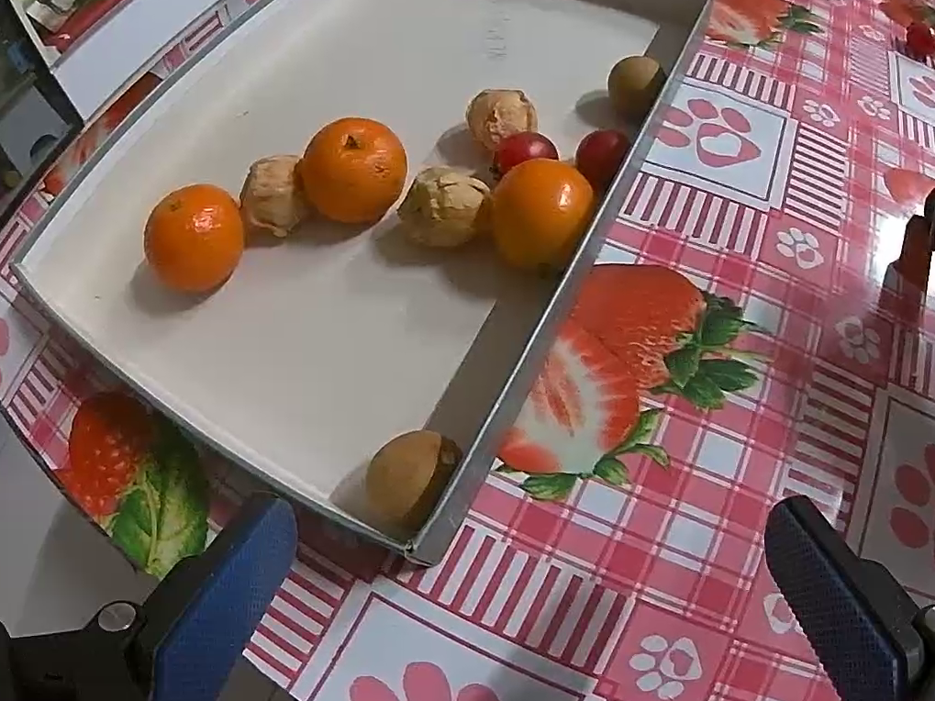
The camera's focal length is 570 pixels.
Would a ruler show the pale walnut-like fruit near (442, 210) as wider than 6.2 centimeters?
No.
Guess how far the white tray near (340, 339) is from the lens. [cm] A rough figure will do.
About 18 centimeters.
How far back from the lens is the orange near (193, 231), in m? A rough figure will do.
About 0.17 meters.
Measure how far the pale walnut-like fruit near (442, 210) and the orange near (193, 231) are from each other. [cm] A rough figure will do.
About 9 centimeters.
